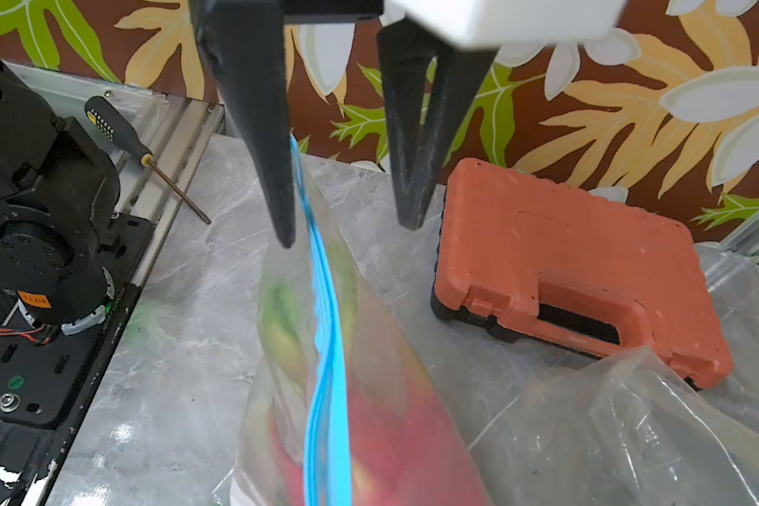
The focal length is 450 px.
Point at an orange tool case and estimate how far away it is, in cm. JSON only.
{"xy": [563, 267], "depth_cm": 43.1}
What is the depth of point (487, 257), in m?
0.424
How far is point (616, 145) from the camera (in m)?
0.551
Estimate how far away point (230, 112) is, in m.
0.151
